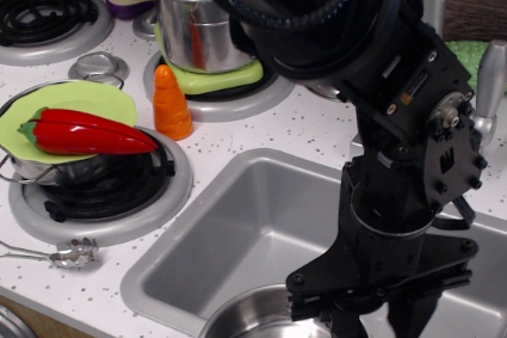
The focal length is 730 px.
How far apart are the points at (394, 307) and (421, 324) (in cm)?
2.5
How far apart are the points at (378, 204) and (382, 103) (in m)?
0.079
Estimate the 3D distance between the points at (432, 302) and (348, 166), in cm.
8.8
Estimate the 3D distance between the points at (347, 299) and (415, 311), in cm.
4.0
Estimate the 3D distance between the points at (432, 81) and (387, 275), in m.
0.123
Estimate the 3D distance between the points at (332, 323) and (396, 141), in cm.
11.0
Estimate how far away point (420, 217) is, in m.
0.332
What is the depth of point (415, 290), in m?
0.385
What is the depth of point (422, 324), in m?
0.401
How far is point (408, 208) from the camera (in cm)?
32.3
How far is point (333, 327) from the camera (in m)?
0.381
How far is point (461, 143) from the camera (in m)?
0.301
